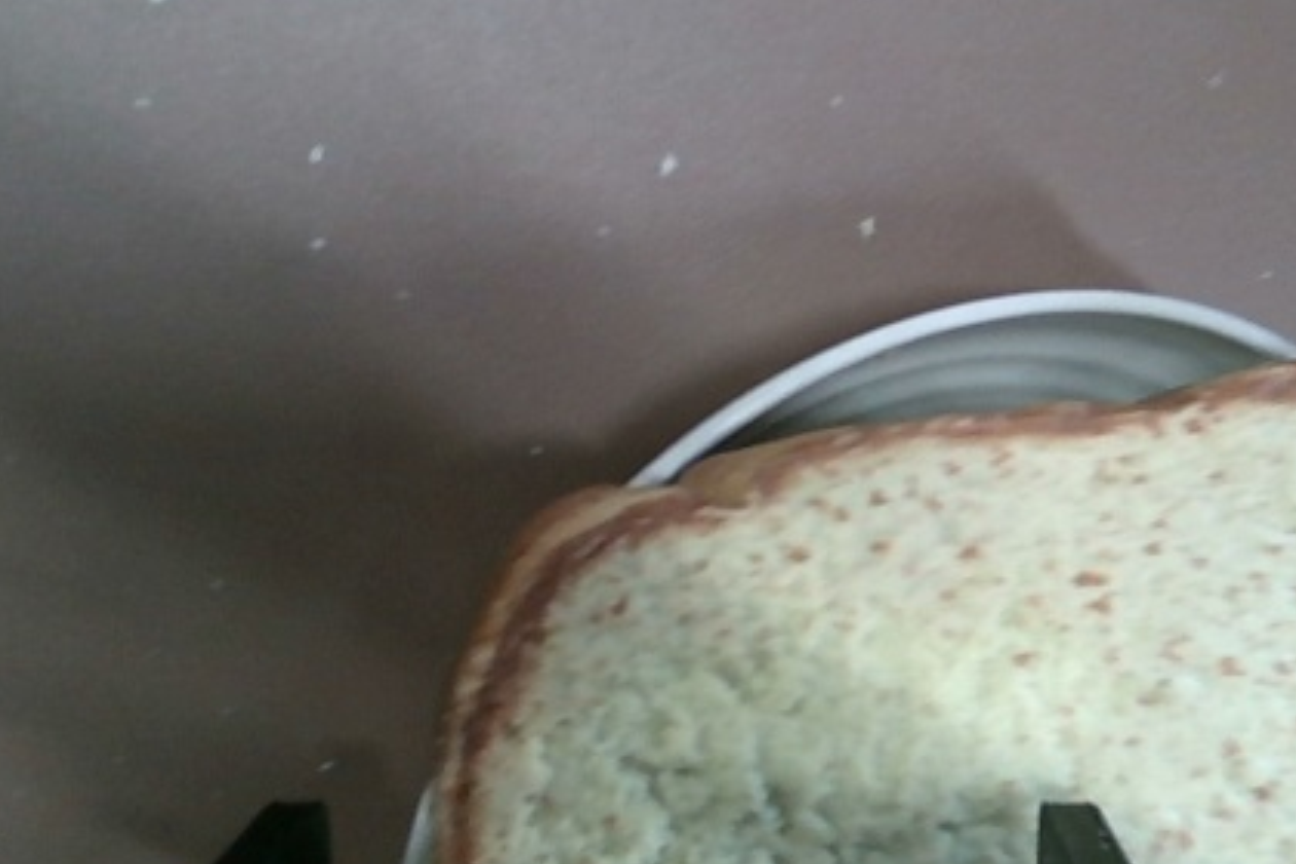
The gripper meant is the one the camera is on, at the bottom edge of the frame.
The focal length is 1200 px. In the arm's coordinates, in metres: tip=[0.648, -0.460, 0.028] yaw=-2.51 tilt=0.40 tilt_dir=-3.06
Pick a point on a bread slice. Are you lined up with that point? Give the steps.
Bread slice: pixel (776, 698)
Going straight down, the gripper lands at: (687, 826)
Gap right in the picture ≈ 0.010 m
Gap up in the picture ≈ 0.022 m
Picture right, in the arm's axes = (cos(yaw), sin(yaw)) = (cos(-2.51), sin(-2.51)) = (-0.807, -0.590)
Picture up, in the arm's axes = (-sin(yaw), cos(yaw)) = (0.590, -0.807)
Move = gap right × picture right + gap up × picture up = 0.010 × (-0.807, -0.590) + 0.022 × (0.590, -0.807) = (0.005, -0.024) m
Target = tip + move = (0.648, -0.460) + (0.005, -0.024) = (0.653, -0.484) m
Distance to move = √(0.005² + (-0.024)²) = 0.025 m
Lined up (within 0.02 m)? 0.025 ≥ 0.02, so no
